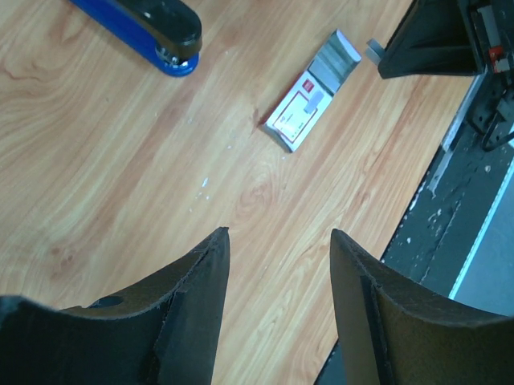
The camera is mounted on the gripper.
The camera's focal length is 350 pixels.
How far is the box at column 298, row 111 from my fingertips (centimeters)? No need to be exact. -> The separation between the fingertips and the box at column 298, row 111 measures 20 centimeters.
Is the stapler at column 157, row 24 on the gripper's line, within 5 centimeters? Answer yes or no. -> No
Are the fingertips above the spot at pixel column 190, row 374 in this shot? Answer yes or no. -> Yes.
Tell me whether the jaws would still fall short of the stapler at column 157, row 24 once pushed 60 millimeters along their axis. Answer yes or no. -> Yes
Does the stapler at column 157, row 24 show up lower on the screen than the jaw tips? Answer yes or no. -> No.
